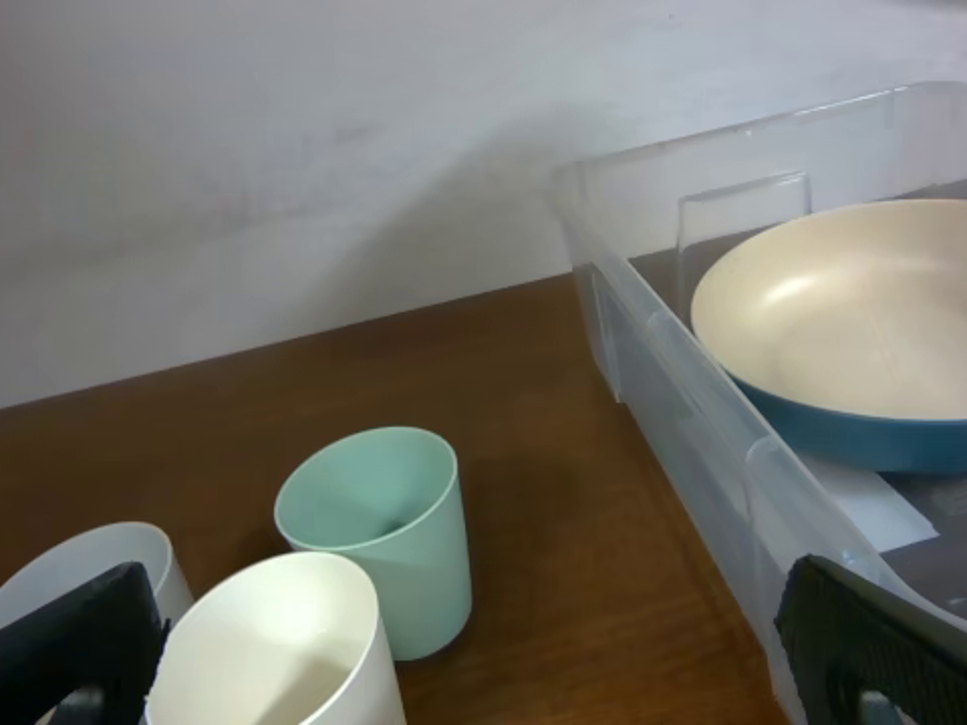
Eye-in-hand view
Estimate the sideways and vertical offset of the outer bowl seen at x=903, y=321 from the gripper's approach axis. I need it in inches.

right: 10.0 in, down: 2.9 in

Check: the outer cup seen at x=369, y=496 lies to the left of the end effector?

yep

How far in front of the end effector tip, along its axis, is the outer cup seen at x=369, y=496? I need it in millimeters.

around 188 mm

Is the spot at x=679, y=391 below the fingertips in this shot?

nope

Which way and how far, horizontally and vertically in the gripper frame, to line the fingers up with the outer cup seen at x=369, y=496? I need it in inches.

left: 2.0 in, down: 5.0 in

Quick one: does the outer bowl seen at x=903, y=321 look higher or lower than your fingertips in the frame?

higher

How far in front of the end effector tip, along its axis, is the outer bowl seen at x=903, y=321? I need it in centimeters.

around 28.9 cm

